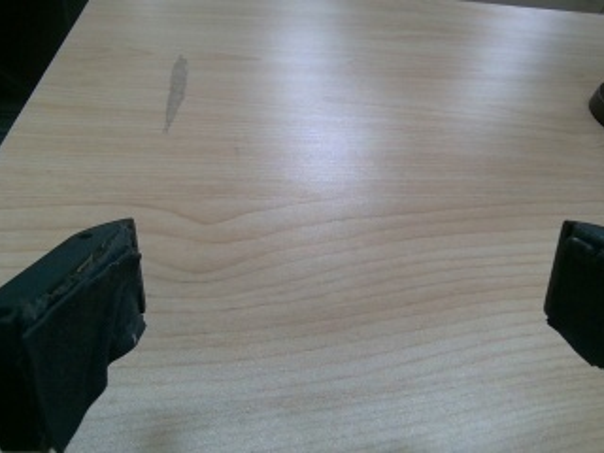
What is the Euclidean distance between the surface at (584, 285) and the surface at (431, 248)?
98 millimeters
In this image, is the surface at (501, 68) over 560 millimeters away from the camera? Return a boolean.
false
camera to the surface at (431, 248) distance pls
174 millimeters
